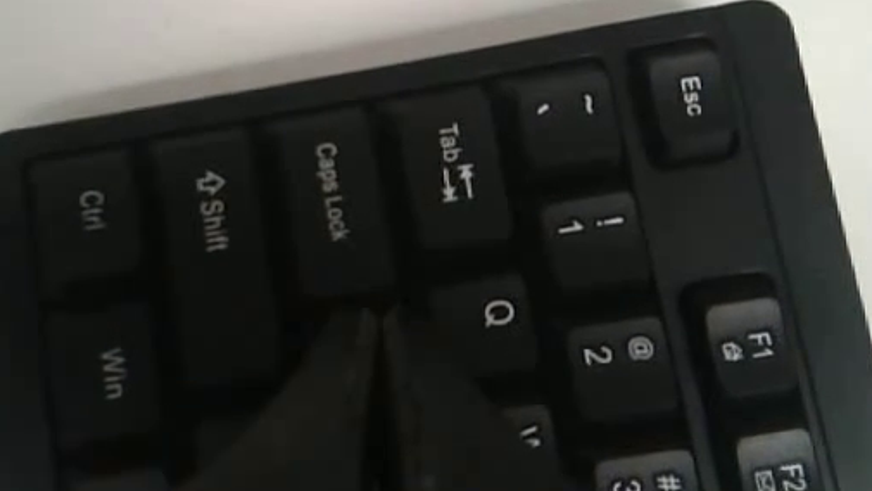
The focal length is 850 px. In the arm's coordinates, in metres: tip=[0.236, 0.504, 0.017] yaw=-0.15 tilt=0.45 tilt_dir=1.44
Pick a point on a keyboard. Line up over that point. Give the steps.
Keyboard: pixel (601, 203)
Where the gripper would land: (375, 388)
Gap right in the image ≈ 0.034 m
Gap up in the image ≈ 0.031 m
Image right, in the arm's axes = (cos(yaw), sin(yaw)) = (cos(-0.15), sin(-0.15)) = (0.989, -0.149)
Image up, in the arm's axes = (-sin(yaw), cos(yaw)) = (0.149, 0.989)
Move = gap right · image right + gap up · image up = 0.034 · (0.989, -0.149) + 0.031 · (0.149, 0.989) = (0.038, 0.026) m
Goal = tip + move = (0.236, 0.504) + (0.038, 0.026) = (0.274, 0.530) m
Distance to move = √(0.038² + 0.026²) = 0.046 m
Already lined up (within 0.02 m)? 0.046 ≥ 0.02, so no
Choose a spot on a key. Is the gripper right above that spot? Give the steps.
Key: pixel (444, 133)
Where the gripper would land: (375, 388)
Gap right in the image ≈ 0.010 m
Gap up in the image ≈ 0.042 m
Image right, in the arm's axes = (cos(yaw), sin(yaw)) = (cos(-0.15), sin(-0.15)) = (0.989, -0.149)
Image up, in the arm's axes = (-sin(yaw), cos(yaw)) = (0.149, 0.989)
Move = gap right · image right + gap up · image up = 0.010 · (0.989, -0.149) + 0.042 · (0.149, 0.989) = (0.016, 0.040) m
Goal = tip + move = (0.236, 0.504) + (0.016, 0.040) = (0.252, 0.544) m
Distance to move = √(0.016² + 0.040²) = 0.043 m
Lined up (within 0.02 m)? 0.043 ≥ 0.02, so no
